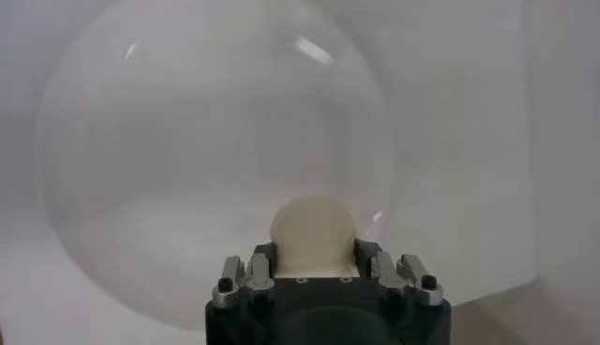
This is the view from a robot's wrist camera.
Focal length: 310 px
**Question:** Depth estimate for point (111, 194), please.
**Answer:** 0.267 m

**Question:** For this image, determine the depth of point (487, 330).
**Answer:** 0.486 m

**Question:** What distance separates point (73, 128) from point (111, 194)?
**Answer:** 0.061 m

